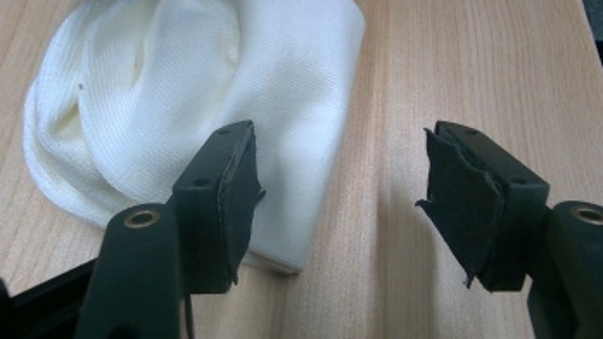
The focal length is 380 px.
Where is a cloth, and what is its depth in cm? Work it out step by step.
Position in the image: (208, 47)
Edges: (45, 57), (342, 129)
Apparent size = √((342 − 45)² + (129 − 57)²) = 306 px
True size ≈ 7.8 cm
Depth = focal length × true size ÷ apparent size = 380 × 7.8 ÷ 306 = 9.7 cm
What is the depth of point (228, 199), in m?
0.071
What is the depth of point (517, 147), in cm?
12.6
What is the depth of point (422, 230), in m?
0.112
